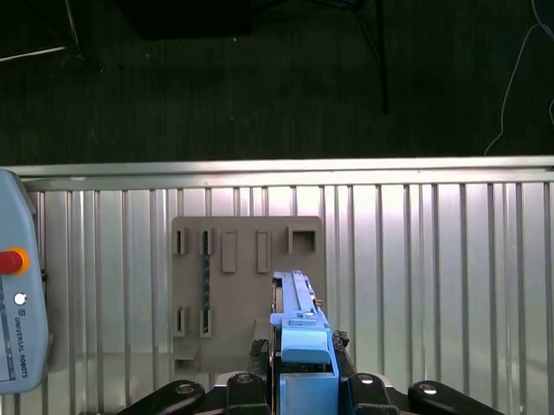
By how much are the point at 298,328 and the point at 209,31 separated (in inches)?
54.29

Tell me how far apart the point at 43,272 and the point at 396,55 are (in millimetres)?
1312

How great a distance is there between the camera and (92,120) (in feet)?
4.26

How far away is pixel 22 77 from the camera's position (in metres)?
1.29

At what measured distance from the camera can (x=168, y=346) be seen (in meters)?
0.48

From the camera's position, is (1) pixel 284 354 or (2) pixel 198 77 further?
(2) pixel 198 77

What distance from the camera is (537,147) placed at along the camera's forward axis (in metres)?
1.30

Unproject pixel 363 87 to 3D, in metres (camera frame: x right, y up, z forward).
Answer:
(0.327, 0.467, 1.286)

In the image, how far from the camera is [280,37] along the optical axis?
50.80 inches

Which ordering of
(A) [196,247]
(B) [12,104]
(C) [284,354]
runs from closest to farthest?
(C) [284,354], (A) [196,247], (B) [12,104]

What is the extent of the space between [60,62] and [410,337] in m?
1.51

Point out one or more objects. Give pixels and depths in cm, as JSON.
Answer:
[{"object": "teach pendant", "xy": [13, 320], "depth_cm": 44.1}, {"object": "grey fixture plate", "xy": [234, 277], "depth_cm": 46.7}]

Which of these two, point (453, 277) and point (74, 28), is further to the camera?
point (74, 28)

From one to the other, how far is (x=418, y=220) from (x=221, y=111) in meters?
0.99

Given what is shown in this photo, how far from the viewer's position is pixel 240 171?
0.48 metres

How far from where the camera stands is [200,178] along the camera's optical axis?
478mm

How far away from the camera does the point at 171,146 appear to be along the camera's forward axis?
1.29 metres

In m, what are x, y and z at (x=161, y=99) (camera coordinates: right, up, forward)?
(-0.440, 0.425, 1.296)
